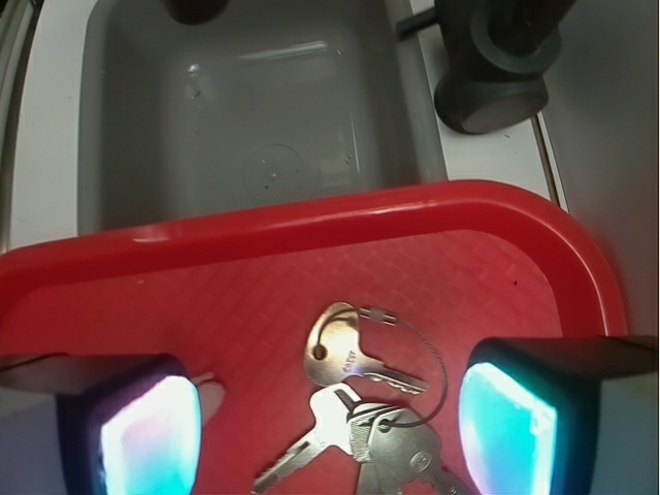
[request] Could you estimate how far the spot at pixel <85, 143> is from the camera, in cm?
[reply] 17.7 centimetres
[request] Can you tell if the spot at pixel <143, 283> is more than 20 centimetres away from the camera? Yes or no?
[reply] no
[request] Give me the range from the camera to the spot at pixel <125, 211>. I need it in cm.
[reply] 18.7 centimetres
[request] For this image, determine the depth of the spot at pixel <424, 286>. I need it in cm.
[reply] 14.3 centimetres
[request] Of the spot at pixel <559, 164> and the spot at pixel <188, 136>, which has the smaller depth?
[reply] the spot at pixel <559, 164>
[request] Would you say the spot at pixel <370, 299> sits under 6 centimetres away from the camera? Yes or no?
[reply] no
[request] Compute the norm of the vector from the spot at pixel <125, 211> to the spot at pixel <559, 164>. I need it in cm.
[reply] 22.7 centimetres
